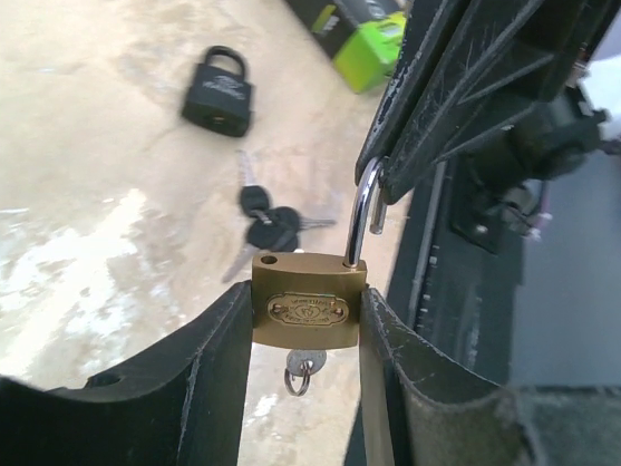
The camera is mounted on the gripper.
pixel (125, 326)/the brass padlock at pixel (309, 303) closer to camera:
the brass padlock at pixel (309, 303)
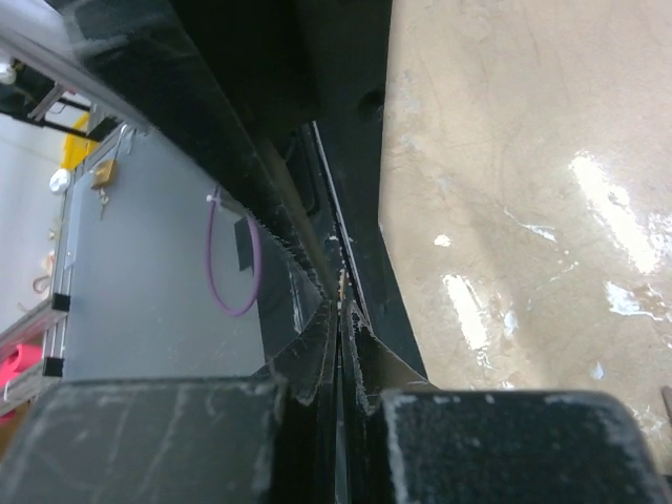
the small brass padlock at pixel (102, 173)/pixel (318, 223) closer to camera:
pixel (318, 223)
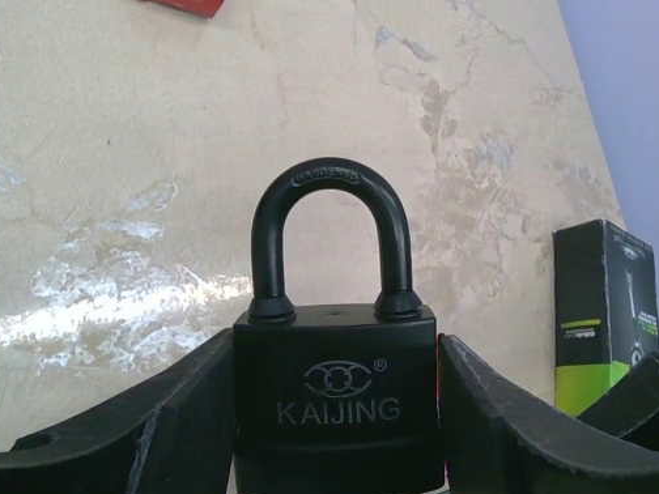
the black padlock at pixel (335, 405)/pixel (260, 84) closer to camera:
the black padlock at pixel (335, 405)
